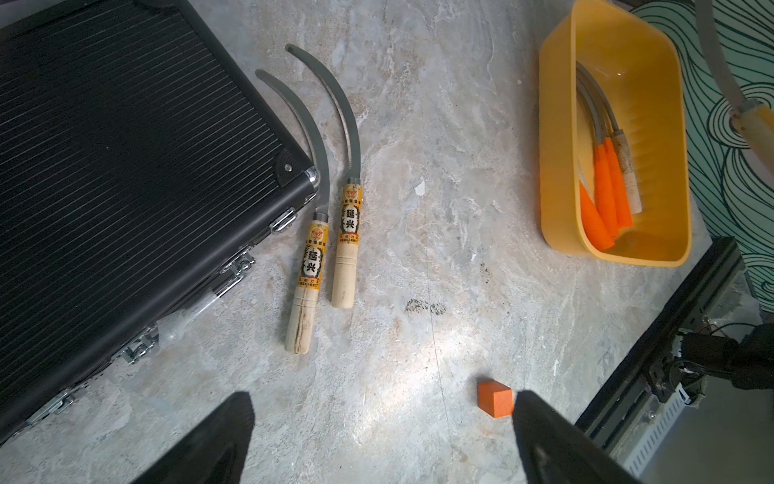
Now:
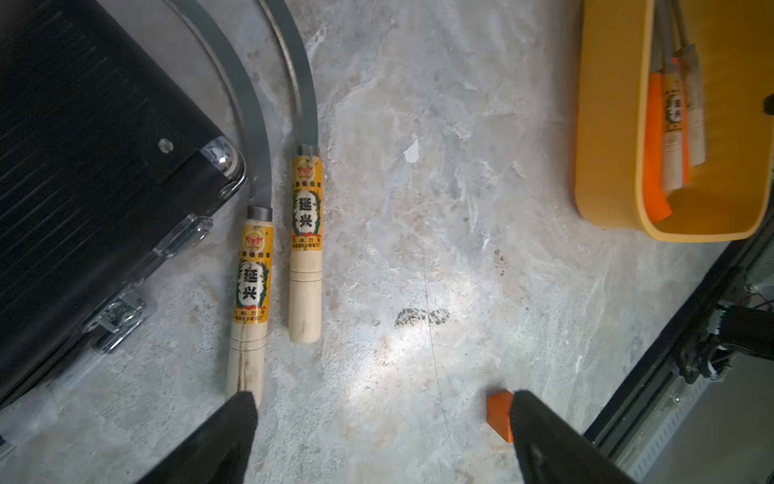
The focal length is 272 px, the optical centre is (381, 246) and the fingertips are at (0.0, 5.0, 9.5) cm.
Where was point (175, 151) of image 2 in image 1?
[292, 171]
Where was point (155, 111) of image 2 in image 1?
[286, 149]
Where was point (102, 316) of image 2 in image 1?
[232, 263]
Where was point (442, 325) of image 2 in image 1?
[441, 316]
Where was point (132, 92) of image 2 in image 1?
[270, 136]
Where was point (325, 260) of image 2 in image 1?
[358, 256]
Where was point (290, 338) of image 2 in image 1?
[332, 306]
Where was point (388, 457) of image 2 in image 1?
[396, 421]
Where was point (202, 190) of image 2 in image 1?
[300, 193]
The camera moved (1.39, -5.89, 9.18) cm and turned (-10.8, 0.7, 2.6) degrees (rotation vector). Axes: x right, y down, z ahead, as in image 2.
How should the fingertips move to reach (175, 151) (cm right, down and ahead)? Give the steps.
In image 1: (292, 171)
Lens distortion: small
Without the rotation = (292, 171) rotated by (10.8, -0.7, -2.6) degrees = (277, 116)
Parallax in x = 277 - 175 = 102 px
Pixels from centre = 277 - 381 = -104 px
Depth = (focal length * move right - pixels from centre * move ahead) / parallax = (272 * 1.39 - (-104) * 9.18) / 102 = (378.08 - (-954.72)) / 102 = 1332.8 / 102 = 13.1 cm
Right of the camera ~ -10.0 cm
Down from the camera ~ -4.3 cm
From the fingertips = (right, down, depth) - fingertips = (-10.0, -4.3, 13.1) - (0.0, 5.0, 9.5) = (-10.0, -9.3, 3.6) cm
Between the fingers? no
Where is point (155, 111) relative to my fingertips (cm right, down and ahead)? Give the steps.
In image 1: (286, 149)
Lens distortion: small
Without the rotation = (286, 149) rotated by (10.8, -0.7, -2.6) degrees = (267, 91)
Parallax in x = 267 - 155 = 112 px
Pixels from centre = 267 - 381 = -114 px
Depth = (focal length * move right - pixels from centre * move ahead) / parallax = (272 * 1.39 - (-114) * 9.18) / 112 = (378.08 - (-1046.52)) / 112 = 1424.6 / 112 = 12.7 cm
Right of the camera ~ -10.6 cm
Down from the camera ~ -6.0 cm
From the fingertips = (right, down, depth) - fingertips = (-10.6, -6.0, 12.7) - (0.0, 5.0, 9.5) = (-10.6, -11.0, 3.2) cm
Between the fingers? no
